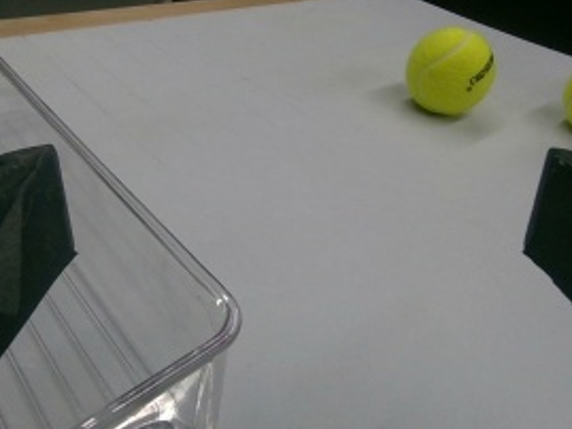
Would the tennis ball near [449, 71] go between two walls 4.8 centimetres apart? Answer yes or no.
no
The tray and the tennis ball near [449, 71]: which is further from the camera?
tennis ball
